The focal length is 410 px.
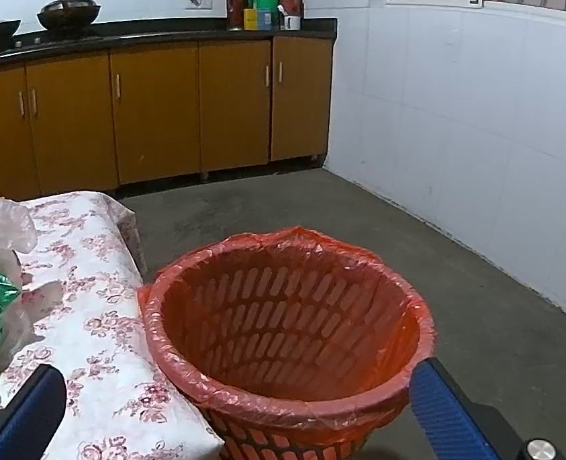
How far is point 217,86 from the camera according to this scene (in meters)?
1.901

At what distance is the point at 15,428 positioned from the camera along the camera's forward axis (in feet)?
0.220

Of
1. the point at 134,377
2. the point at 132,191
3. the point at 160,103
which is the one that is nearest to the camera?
the point at 134,377

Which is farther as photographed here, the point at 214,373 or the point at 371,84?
the point at 371,84

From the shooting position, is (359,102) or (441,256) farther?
(359,102)

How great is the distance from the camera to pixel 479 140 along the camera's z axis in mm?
1469

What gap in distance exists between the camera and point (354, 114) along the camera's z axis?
6.892 feet

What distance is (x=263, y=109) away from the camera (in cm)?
207.3

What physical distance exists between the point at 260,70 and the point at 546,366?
1771 millimetres

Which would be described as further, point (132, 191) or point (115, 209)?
point (132, 191)

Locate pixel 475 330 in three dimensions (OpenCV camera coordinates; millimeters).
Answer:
(599, 300, 1153)

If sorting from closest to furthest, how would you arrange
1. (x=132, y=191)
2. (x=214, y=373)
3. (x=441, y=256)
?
(x=214, y=373), (x=441, y=256), (x=132, y=191)

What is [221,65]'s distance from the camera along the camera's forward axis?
6.112ft

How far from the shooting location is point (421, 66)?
163.4 centimetres

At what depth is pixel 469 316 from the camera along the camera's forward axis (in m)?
1.218

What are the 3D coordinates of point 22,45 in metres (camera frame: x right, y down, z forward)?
(-1.173, -0.878, 1.500)

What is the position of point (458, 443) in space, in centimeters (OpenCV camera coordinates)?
(4.2, 4.8, 8.0)

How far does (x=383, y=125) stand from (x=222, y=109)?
787mm

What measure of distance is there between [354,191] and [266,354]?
1658 mm

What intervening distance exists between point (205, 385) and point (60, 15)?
1.909 m

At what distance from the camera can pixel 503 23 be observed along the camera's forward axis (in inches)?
48.58

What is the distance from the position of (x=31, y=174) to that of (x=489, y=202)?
1.940 m

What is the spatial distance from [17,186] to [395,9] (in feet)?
6.247
